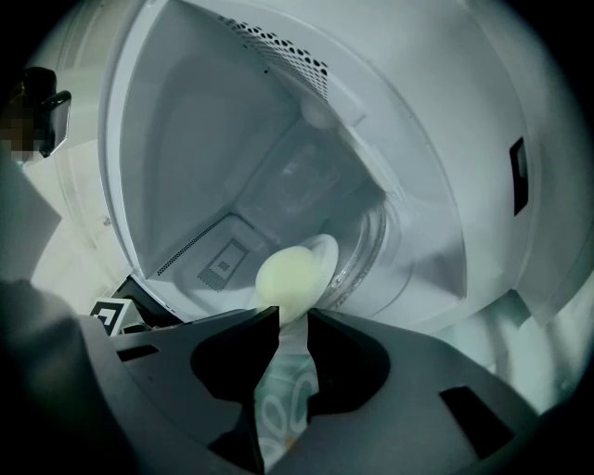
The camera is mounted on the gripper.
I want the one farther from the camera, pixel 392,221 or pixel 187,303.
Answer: pixel 187,303
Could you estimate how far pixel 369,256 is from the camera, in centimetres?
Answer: 12 centimeters
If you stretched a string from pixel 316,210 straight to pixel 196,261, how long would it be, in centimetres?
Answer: 28 centimeters
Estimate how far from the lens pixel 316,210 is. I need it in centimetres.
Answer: 31 centimeters
